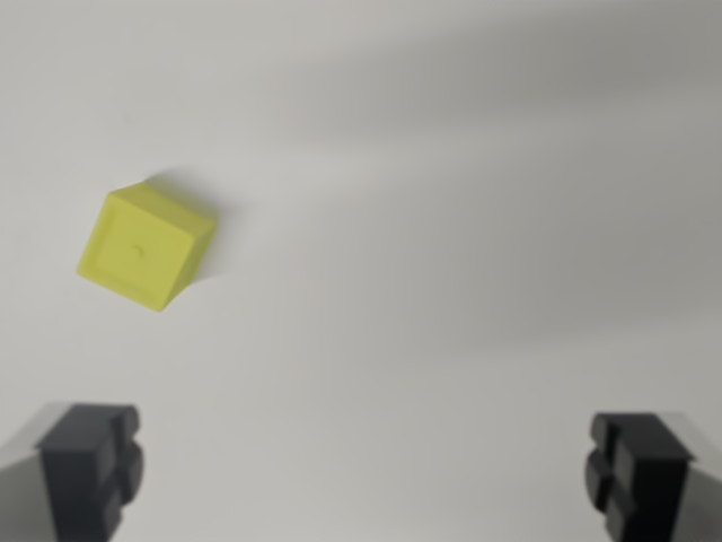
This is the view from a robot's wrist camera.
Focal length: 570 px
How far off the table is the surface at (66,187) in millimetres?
approx. 0 millimetres
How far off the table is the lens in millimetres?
approx. 384 millimetres
